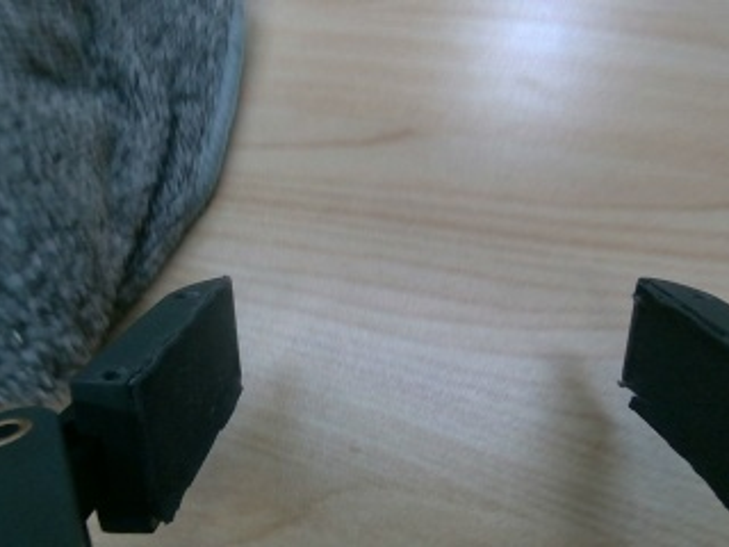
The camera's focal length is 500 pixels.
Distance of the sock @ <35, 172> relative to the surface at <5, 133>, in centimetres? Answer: ~0.8 centimetres
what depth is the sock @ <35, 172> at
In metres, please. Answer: ~0.099 metres
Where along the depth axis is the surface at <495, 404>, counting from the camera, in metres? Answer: ~0.115 metres
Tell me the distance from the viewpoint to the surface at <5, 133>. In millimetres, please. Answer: ~96 millimetres
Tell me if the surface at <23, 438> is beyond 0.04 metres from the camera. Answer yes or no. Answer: yes
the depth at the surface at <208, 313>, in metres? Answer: ~0.084 metres
